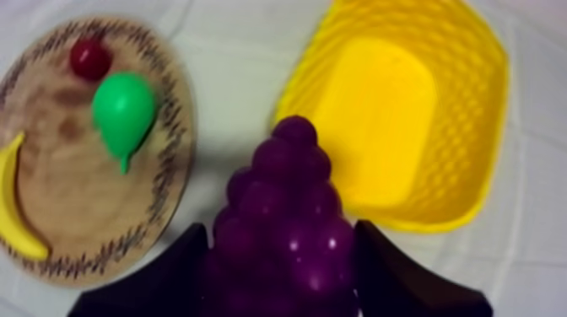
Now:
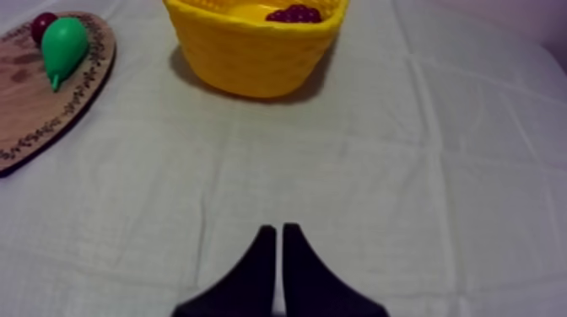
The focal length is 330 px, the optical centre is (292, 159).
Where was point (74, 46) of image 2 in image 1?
[142, 124]
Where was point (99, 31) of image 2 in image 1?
[167, 70]
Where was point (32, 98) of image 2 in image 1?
[96, 174]
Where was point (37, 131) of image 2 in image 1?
[121, 239]
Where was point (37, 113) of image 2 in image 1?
[111, 205]
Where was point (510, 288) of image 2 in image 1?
out of view
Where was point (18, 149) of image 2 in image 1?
[105, 263]
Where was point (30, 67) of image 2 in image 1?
[80, 116]
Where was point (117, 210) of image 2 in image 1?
out of view
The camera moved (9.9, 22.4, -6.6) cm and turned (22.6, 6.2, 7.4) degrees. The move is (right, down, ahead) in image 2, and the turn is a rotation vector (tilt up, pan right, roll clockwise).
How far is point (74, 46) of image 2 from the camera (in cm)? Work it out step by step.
Same point in image 1: (142, 124)
Lens distortion: too large to triangulate
Depth ≈ 31.0 cm
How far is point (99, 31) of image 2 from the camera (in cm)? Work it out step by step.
Same point in image 1: (167, 70)
Lens distortion: too large to triangulate
Depth ≈ 36.6 cm
